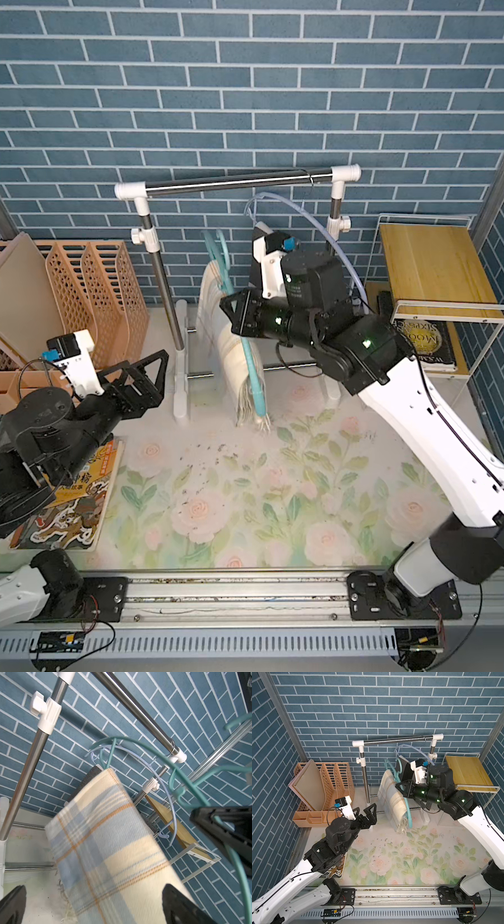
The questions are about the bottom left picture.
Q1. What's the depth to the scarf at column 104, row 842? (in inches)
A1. 8.7 in

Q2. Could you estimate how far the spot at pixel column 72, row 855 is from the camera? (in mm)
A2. 241 mm

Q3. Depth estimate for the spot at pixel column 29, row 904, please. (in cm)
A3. 31.9 cm

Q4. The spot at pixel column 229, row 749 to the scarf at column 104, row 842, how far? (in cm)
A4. 83.0 cm

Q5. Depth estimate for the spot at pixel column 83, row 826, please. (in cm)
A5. 24.1 cm

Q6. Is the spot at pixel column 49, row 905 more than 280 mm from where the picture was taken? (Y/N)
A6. Y

